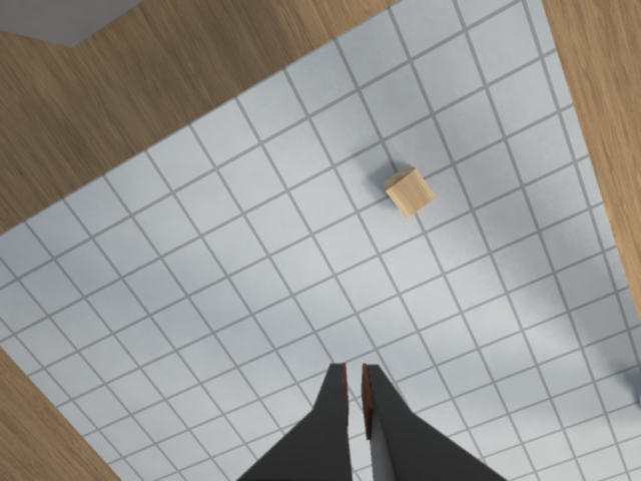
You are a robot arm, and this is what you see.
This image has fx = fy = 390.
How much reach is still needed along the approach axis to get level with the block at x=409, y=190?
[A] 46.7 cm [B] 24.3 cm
[B]
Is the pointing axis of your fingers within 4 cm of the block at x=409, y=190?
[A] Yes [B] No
[B]
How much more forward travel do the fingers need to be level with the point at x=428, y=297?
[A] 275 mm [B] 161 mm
[A]
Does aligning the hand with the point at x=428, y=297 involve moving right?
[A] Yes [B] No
[A]
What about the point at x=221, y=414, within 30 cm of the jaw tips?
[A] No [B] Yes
[A]
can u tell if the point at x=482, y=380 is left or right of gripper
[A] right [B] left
[A]
